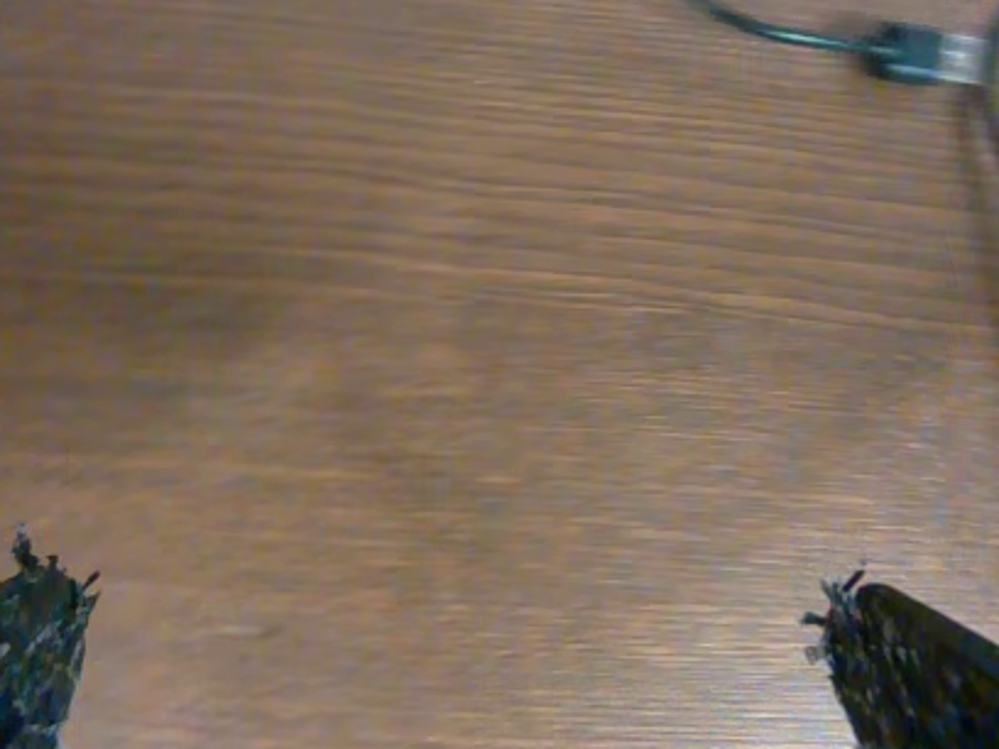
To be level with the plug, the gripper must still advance 0.161 metres.
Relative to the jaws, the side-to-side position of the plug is 0.123 metres right.
